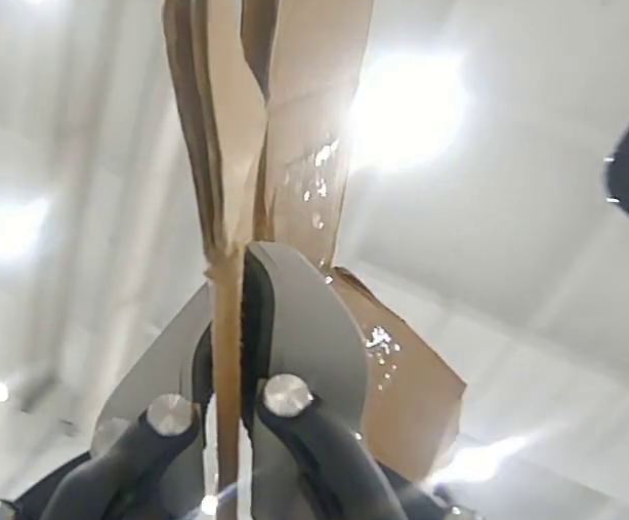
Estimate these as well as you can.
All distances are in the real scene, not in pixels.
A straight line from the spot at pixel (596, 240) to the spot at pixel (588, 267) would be 20 centimeters long.
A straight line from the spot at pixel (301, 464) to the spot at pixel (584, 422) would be 482 centimeters long.
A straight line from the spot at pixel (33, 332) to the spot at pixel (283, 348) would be 539 centimeters long.
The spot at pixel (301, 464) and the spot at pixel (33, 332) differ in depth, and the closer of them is the spot at pixel (301, 464).
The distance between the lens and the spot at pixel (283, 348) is 10 centimeters.
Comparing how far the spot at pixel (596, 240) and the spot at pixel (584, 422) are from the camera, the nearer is the spot at pixel (596, 240).
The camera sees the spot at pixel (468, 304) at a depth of 400 centimeters.
